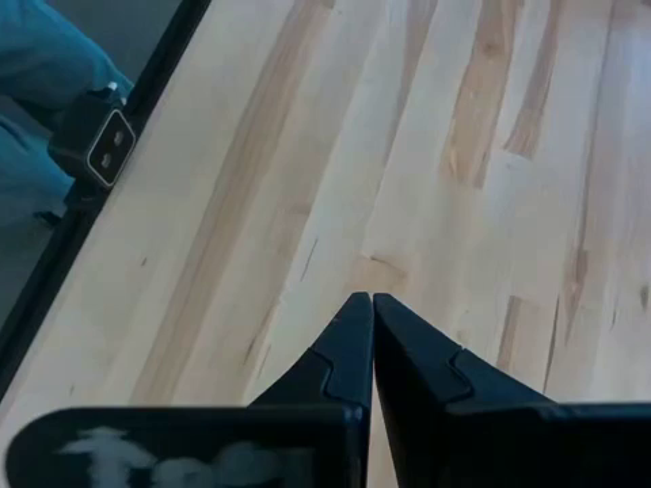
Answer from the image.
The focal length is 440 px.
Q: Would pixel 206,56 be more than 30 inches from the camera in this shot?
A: nope
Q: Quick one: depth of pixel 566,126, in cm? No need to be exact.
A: 41 centimetres
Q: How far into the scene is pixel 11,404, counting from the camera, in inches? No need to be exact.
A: 11 inches
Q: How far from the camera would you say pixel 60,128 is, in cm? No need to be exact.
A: 27 centimetres
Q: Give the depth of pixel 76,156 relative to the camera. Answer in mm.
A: 270 millimetres
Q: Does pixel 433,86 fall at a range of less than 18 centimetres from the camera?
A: nope
